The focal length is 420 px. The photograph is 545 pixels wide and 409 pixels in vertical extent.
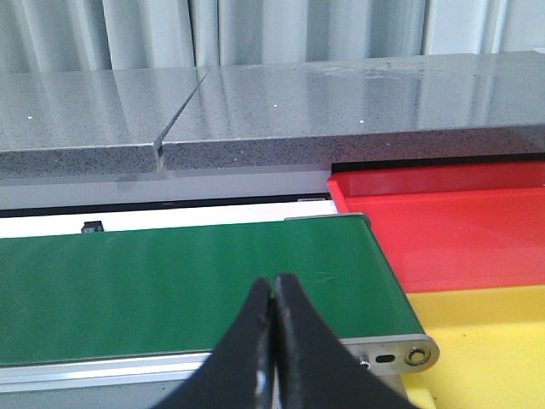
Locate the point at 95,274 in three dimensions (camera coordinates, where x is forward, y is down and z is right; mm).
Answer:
(313, 59, -134)

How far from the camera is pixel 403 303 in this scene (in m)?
0.27

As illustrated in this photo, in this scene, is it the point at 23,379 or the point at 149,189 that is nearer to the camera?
the point at 23,379

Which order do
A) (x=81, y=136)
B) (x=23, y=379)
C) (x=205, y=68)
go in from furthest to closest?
(x=205, y=68), (x=81, y=136), (x=23, y=379)

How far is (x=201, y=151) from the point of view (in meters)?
0.51

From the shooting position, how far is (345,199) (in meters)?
0.54

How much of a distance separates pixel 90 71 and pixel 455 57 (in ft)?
2.88

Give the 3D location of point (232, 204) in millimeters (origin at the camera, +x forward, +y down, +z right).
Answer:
(556, 12, -58)

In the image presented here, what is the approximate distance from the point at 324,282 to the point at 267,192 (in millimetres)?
270

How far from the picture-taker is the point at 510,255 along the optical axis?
43.2 centimetres

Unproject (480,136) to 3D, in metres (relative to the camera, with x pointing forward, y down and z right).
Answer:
(0.510, -0.071, 0.249)

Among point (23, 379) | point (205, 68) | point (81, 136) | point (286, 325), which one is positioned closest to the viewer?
point (286, 325)

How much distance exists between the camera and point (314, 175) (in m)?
0.54

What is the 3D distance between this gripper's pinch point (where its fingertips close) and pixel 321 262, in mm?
202

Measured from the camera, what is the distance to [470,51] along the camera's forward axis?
1007 millimetres

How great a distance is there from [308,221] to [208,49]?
772mm

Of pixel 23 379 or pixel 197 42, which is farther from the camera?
pixel 197 42

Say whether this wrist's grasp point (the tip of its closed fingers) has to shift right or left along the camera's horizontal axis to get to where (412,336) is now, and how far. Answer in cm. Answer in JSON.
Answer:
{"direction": "right", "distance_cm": 7.9}

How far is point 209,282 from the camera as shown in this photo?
0.984ft

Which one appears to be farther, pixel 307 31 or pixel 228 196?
pixel 307 31

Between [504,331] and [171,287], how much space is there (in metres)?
0.26

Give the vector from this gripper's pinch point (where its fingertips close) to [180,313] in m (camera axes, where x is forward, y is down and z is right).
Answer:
(0.155, 0.045, -0.062)

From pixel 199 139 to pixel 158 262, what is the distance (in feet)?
0.72

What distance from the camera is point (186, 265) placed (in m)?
0.32

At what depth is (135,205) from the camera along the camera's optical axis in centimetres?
55.7

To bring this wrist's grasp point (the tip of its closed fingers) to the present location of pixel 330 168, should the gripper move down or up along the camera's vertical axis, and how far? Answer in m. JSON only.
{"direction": "up", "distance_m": 0.067}

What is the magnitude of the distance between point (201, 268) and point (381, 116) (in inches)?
14.30
